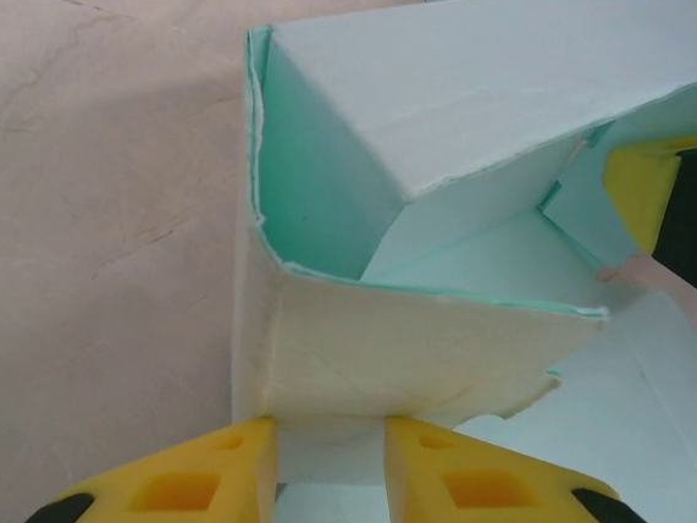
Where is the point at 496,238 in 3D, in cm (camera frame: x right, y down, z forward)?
(6.4, -1.0, 21.1)

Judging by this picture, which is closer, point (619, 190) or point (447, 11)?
point (447, 11)

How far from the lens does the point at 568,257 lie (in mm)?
220

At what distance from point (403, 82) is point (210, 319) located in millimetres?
109

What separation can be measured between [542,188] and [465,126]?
136 mm

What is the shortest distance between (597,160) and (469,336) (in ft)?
0.481

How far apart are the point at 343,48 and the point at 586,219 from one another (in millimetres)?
157

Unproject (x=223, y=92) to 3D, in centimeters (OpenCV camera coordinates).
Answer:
(-5.3, -7.2, 20.0)

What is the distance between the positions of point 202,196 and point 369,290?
0.438ft

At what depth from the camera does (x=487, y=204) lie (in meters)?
0.189

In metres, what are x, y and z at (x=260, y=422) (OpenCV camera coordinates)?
(-0.016, 0.029, 0.086)

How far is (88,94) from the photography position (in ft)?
0.592

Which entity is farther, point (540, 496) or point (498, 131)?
point (498, 131)

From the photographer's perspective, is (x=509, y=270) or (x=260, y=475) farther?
(x=509, y=270)

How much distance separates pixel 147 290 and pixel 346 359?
109mm

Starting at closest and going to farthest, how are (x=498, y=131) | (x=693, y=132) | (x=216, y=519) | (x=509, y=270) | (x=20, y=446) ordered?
(x=216, y=519) → (x=498, y=131) → (x=20, y=446) → (x=693, y=132) → (x=509, y=270)

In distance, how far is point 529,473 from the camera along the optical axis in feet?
0.227

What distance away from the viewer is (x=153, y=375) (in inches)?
5.90

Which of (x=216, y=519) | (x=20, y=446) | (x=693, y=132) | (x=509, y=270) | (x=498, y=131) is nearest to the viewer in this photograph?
(x=216, y=519)

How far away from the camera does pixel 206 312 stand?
0.163m

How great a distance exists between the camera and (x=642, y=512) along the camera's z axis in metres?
0.184

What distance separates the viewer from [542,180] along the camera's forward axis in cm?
19.6

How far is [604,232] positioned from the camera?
0.663 feet
